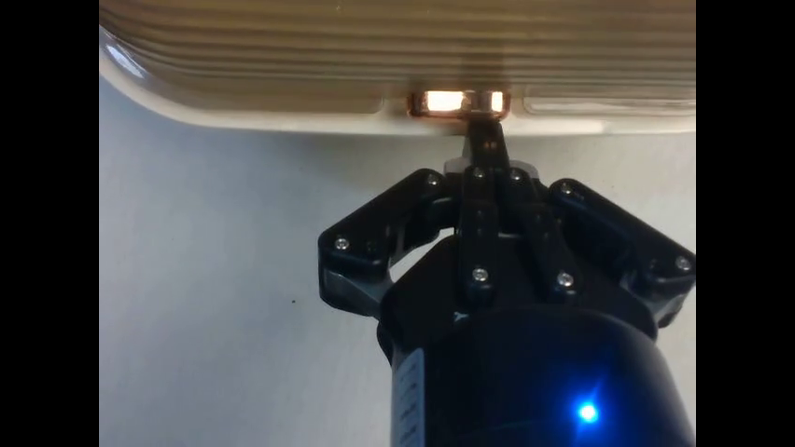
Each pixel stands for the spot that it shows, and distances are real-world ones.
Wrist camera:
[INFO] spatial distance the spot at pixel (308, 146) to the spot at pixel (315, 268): 8.9 cm.
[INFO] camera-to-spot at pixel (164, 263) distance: 41.1 cm.
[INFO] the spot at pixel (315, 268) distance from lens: 41.6 cm.
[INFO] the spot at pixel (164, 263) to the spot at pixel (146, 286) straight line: 2.2 cm.
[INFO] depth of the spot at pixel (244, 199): 40.5 cm.
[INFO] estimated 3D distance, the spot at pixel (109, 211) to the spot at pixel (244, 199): 9.4 cm.
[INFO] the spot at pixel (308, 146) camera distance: 39.9 cm.
